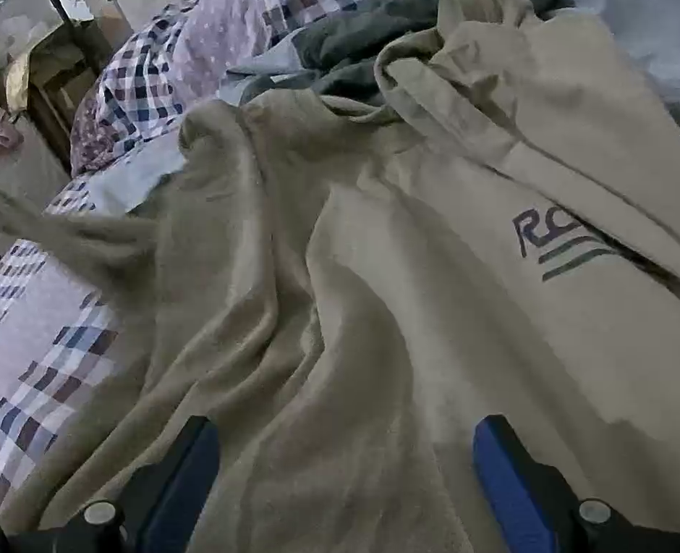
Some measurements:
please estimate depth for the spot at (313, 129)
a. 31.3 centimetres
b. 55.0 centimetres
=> a. 31.3 centimetres
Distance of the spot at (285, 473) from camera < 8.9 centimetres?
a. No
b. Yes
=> a. No
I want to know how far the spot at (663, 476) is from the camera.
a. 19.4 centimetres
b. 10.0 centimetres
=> b. 10.0 centimetres
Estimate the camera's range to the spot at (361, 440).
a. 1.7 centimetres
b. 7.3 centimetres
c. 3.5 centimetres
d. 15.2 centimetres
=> d. 15.2 centimetres
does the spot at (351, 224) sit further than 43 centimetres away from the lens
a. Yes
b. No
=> b. No
